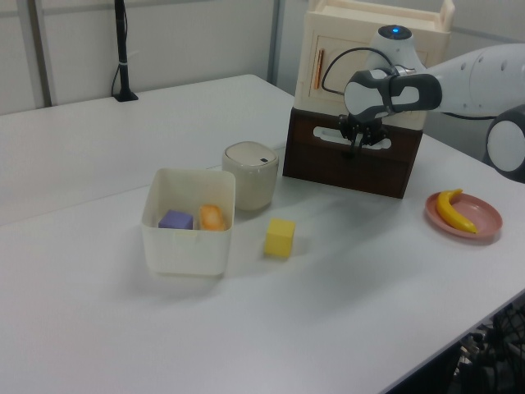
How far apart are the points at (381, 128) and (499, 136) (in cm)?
56.4
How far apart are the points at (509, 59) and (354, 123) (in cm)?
52.5
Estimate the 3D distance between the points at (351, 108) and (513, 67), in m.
0.35
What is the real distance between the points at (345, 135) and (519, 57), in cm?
58.1
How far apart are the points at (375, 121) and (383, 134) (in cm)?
6.0
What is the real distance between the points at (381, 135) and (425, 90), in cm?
39.5
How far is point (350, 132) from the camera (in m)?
1.27
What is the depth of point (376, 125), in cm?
120.4
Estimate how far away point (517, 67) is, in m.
0.70
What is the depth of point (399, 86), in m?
0.88
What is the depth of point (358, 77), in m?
0.97
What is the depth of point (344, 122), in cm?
123.7
